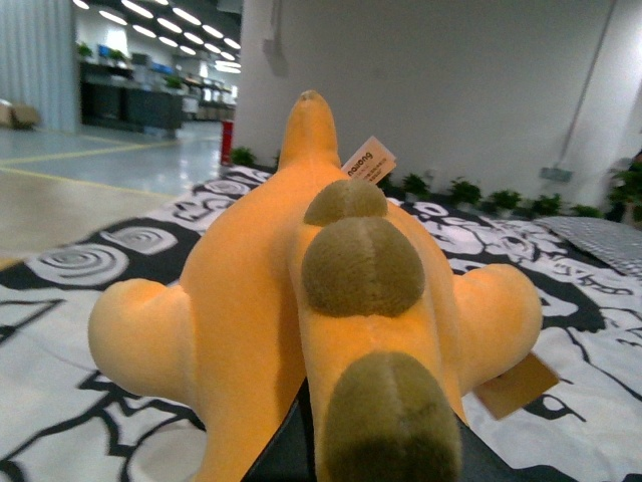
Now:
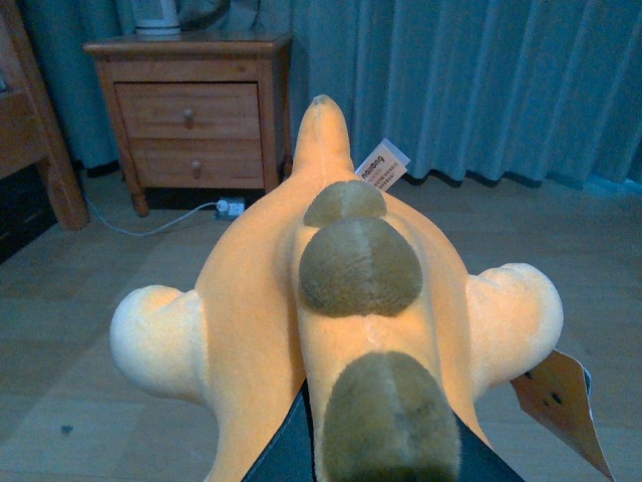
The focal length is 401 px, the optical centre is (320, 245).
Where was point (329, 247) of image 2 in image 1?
moved
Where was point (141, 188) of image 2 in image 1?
hidden
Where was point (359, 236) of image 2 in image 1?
moved
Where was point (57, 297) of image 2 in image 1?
out of view
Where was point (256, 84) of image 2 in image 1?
hidden
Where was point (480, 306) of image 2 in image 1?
moved
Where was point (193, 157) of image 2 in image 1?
hidden
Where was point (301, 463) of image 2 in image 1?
on the gripper
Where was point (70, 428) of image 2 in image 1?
out of view
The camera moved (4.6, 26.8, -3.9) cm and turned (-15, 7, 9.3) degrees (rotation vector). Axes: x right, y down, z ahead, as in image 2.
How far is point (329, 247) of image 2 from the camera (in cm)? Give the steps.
Same point in image 1: it moved, so can't triangulate
Depth by eye: about 7.3 cm
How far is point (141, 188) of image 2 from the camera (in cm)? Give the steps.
Same point in image 1: hidden, so can't triangulate
Depth by eye: about 122.0 cm
